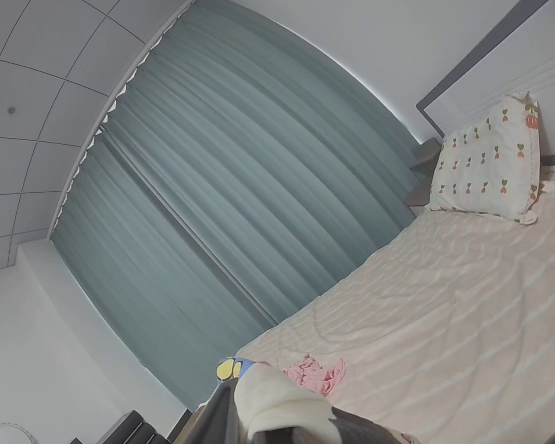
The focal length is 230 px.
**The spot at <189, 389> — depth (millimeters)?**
1910mm

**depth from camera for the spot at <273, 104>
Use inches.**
62.8in

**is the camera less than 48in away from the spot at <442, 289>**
Yep

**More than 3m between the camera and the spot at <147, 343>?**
Nope

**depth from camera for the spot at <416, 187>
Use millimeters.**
1524mm

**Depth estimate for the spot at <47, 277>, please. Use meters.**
1.713m

